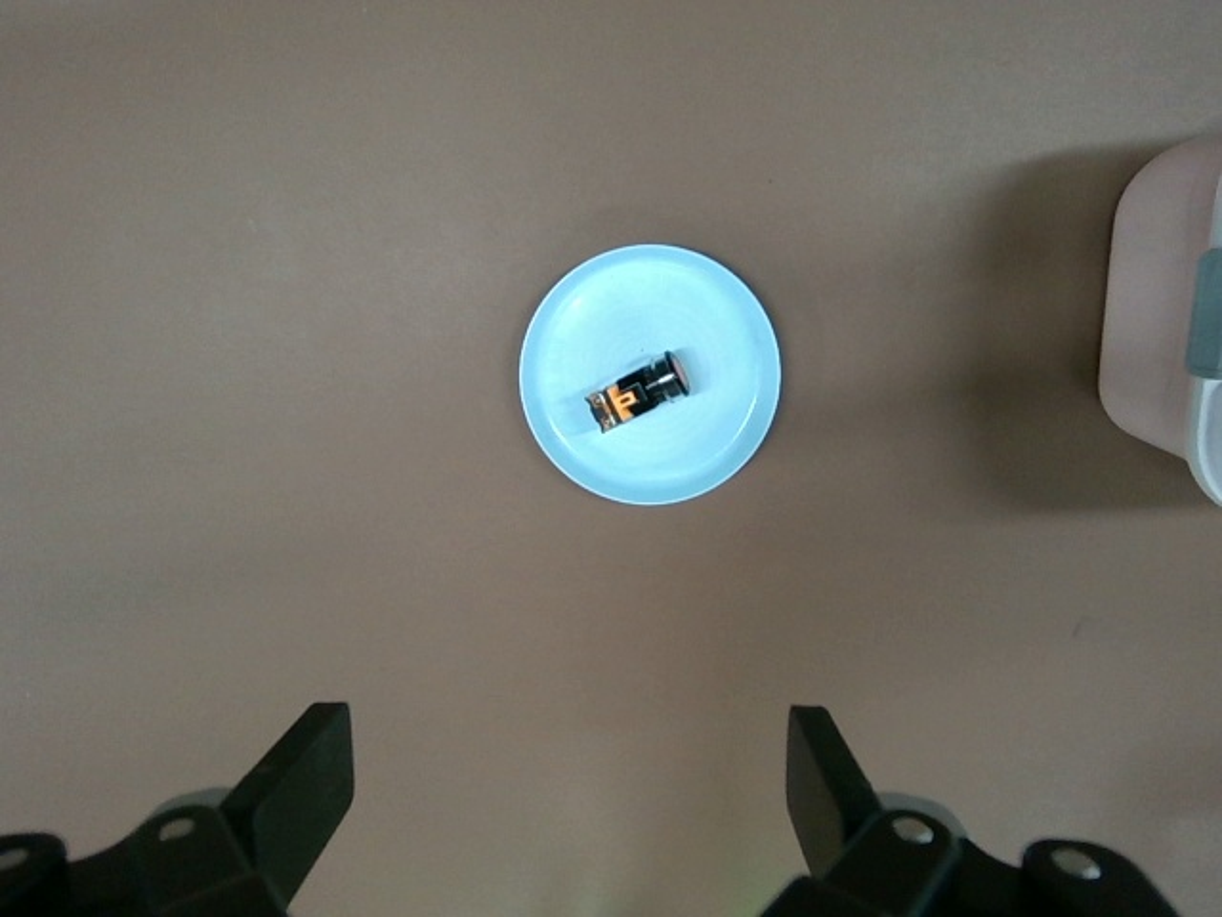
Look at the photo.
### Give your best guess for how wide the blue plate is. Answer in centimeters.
18.6 cm

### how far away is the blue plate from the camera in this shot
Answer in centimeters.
52.7 cm

